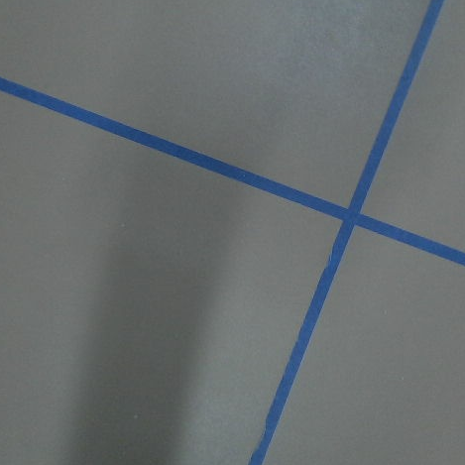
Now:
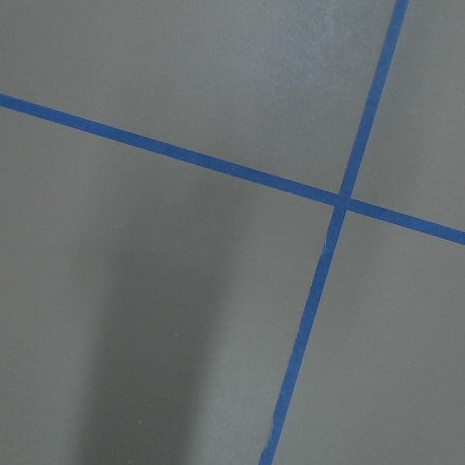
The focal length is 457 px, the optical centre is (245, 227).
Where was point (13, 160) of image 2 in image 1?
[24, 151]
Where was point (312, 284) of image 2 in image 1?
[314, 296]
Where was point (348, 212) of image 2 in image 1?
[356, 227]
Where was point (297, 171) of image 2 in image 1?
[309, 182]
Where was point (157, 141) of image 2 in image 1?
[169, 142]
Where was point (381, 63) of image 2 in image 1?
[402, 78]
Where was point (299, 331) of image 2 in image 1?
[298, 341]
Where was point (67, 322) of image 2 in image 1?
[71, 316]
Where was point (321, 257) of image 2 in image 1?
[325, 270]
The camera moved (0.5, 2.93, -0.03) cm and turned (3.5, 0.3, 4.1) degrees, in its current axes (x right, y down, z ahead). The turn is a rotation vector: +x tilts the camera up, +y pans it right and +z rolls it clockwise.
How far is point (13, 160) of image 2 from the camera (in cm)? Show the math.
In image 1: (24, 151)
Lens distortion: small
Without the rotation = (24, 151) rotated by (-3.5, -0.3, -4.1) degrees = (19, 195)
Shift in y = 195 - 160 = 35 px
Pixels from centre = 195 - 227 = -32 px
Depth = (focal length * move down - pixels from centre * move ahead) / shift = (457 * 2.93 - (-32) * (-0.03)) / 35 = (1339.01 - 0.96) / 35 = 1338.05 / 35 = 38.2 cm
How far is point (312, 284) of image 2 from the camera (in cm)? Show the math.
In image 1: (314, 296)
Lens distortion: small
Without the rotation = (314, 296) rotated by (-3.5, -0.3, -4.1) degrees = (318, 320)
Shift in y = 320 - 284 = 36 px
Pixels from centre = 320 - 227 = 93 px
Depth = (focal length * move down - pixels from centre * move ahead) / shift = (457 * 2.93 - 93 * (-0.03)) / 36 = (1339.01 - (-2.79)) / 36 = 1341.8 / 36 = 37.3 cm
